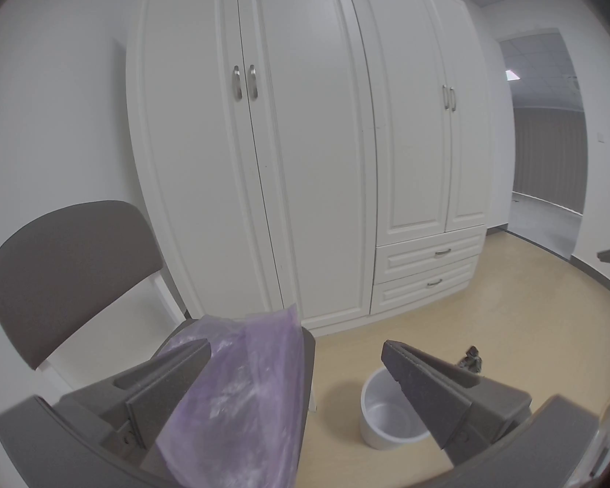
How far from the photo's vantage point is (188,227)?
0.563m

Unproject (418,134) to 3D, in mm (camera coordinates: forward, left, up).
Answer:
(607, -437, 419)

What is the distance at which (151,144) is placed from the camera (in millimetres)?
443

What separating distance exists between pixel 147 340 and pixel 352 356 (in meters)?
0.898

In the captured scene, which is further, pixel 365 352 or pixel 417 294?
pixel 417 294

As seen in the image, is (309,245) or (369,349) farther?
(369,349)

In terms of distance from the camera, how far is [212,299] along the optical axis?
678mm

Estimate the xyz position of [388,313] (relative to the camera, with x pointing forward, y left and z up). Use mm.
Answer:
(920, -442, -360)

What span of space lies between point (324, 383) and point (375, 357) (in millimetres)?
259

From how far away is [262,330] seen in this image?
0.338 metres

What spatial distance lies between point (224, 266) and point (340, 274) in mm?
448

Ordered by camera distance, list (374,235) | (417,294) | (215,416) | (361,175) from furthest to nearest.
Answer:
(417,294)
(374,235)
(361,175)
(215,416)

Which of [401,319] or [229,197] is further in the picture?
[401,319]

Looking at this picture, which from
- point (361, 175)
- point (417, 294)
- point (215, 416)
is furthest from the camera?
point (417, 294)

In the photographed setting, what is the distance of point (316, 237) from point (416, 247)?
47.6 centimetres

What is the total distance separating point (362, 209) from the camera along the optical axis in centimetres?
67.0

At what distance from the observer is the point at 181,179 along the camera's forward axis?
50.6 centimetres

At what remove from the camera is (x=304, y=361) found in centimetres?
31.3

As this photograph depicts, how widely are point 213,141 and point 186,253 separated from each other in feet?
1.260

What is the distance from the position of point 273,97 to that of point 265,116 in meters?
0.065

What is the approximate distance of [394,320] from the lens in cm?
92.4

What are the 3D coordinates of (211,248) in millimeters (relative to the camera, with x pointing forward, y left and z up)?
(606, 319, -15)

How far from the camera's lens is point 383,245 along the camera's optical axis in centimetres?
74.6
